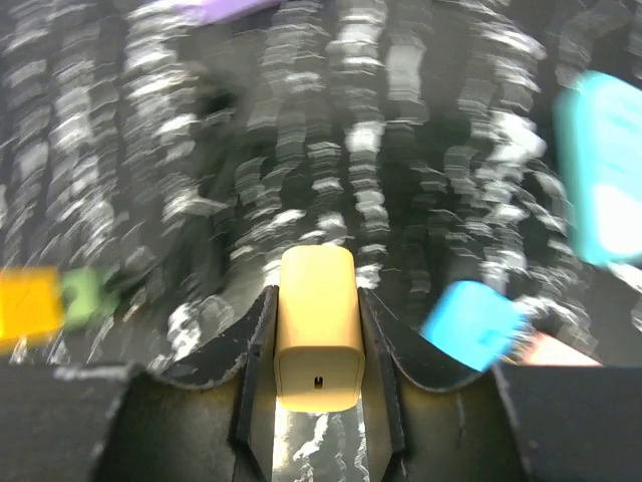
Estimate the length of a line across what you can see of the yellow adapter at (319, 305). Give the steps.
Actual span ≈ 5.6 cm
Edges: (319, 245), (319, 412)
Span in the image = 412 - 245 = 167 px
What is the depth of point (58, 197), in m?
0.421
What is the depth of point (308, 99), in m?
0.362
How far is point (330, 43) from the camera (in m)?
0.358
